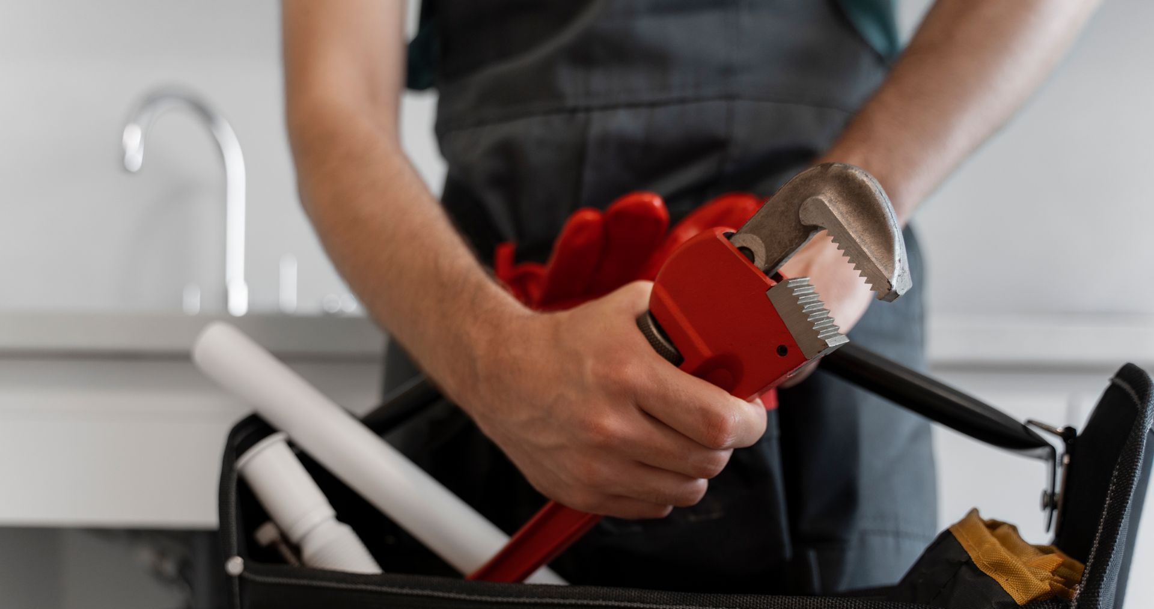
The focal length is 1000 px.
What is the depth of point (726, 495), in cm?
61.9
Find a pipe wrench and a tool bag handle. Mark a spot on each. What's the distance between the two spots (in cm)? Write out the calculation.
Pipe wrench: at (743, 312), depth ≈ 41.6 cm
Tool bag handle: at (842, 366), depth ≈ 53.5 cm
Gap in the image plane ≈ 7.9 cm
Depth gap = 53.5 - 41.6 = 11.9 cm
Straight-line distance = √(gap in the image plane² + depth gap²) = √(7.9² + 11.9²) = 14.3 cm
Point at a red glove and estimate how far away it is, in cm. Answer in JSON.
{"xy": [613, 247], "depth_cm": 55.6}
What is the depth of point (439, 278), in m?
0.569
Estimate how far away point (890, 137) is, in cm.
58.1
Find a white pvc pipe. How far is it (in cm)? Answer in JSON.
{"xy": [352, 450], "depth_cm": 57.5}
